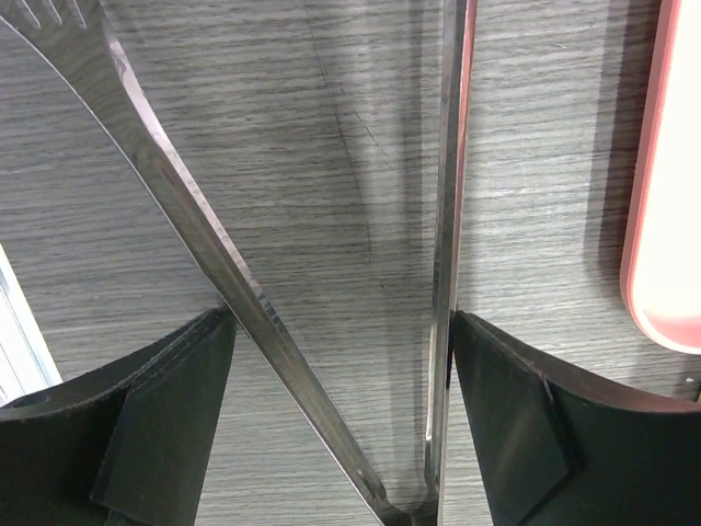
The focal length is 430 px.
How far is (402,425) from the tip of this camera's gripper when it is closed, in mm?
59

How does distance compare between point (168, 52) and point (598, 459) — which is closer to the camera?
point (598, 459)

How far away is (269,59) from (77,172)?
0.224 ft

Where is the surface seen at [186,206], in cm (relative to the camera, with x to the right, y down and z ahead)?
(-5.2, -1.8, 13.4)

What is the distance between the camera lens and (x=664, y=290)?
0.15m

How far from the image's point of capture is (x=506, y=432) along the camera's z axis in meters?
0.10

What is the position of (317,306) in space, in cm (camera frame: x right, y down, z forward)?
(-1.2, 1.4, 15.1)

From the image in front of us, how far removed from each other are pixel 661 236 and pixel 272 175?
0.13 meters

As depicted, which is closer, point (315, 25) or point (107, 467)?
point (107, 467)

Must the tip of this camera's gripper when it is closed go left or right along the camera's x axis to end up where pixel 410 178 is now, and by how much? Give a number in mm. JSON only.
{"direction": "right", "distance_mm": 21}

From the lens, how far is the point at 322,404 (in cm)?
16.8

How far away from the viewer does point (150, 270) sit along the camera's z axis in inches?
5.64

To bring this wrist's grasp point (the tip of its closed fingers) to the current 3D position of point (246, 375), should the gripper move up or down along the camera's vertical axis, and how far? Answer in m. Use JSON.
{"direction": "down", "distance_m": 0.023}

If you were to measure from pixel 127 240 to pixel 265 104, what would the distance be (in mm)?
63

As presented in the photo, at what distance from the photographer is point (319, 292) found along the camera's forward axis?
0.486 ft

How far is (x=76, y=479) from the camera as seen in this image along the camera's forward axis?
6.2cm

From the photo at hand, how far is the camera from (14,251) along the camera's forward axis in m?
0.14

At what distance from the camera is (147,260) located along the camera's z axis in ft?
0.47

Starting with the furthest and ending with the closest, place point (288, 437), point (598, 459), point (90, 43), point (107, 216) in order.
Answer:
point (288, 437), point (107, 216), point (90, 43), point (598, 459)

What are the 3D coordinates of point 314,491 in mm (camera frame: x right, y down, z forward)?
(-16, 100, 190)

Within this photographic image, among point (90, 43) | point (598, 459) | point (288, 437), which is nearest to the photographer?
point (598, 459)

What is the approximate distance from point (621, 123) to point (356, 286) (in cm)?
9.5

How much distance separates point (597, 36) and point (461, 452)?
0.16 m

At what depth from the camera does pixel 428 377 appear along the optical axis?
0.17 m

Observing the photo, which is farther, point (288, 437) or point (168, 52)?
point (288, 437)

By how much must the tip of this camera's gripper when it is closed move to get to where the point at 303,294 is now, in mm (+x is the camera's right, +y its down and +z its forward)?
(-13, -8, -1)
